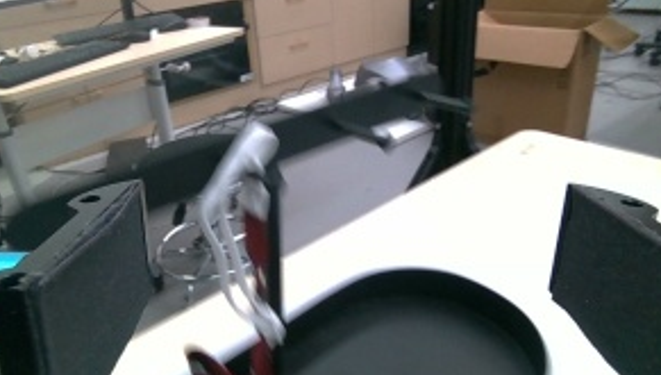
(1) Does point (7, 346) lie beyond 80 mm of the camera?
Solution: no
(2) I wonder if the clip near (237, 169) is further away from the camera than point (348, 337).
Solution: no
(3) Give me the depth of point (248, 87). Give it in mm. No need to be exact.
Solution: 2807 mm
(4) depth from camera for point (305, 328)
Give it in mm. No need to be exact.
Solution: 362 mm
